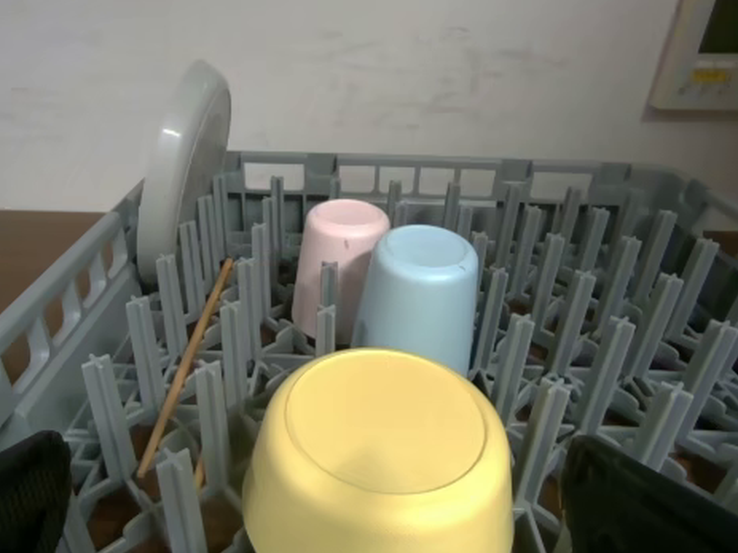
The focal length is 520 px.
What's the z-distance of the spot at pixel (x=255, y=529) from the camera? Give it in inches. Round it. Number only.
8
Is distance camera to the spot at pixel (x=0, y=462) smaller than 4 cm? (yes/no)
No
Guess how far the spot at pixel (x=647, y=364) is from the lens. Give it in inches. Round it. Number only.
15
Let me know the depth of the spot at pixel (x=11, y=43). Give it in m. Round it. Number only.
0.52
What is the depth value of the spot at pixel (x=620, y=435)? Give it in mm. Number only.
326
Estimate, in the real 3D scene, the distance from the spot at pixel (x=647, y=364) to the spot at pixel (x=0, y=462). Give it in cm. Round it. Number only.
40
